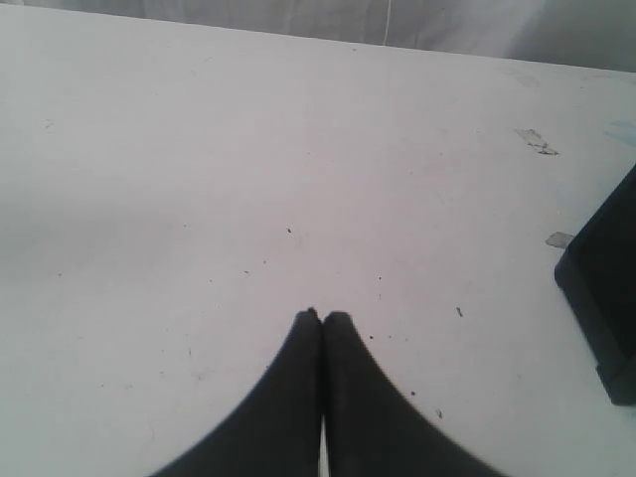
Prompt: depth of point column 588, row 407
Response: 296 mm

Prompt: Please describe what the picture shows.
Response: The picture shows a pale, scuffed surface with small dark marks, a dark pointed shape at the bottom centre, and part of a black object at the right edge.

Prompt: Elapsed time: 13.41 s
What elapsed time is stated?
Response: 13.41 s

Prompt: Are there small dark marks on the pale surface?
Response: Yes, several small dark marks are scattered across the pale surface.

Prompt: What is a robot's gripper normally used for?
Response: A gripper is normally used for grasping and holding objects.

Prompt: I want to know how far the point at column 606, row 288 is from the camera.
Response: 337 mm

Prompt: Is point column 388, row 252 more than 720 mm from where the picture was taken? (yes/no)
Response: no

